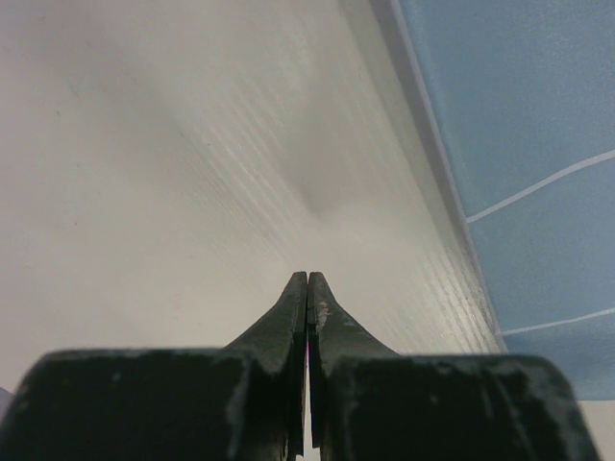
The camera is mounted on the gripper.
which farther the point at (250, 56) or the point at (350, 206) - The point at (350, 206).
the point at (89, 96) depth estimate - 15.0 cm.
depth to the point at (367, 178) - 15.3 cm.
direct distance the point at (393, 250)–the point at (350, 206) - 3.1 cm.
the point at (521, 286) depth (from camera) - 17.4 cm.
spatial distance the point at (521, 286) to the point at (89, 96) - 20.5 cm.
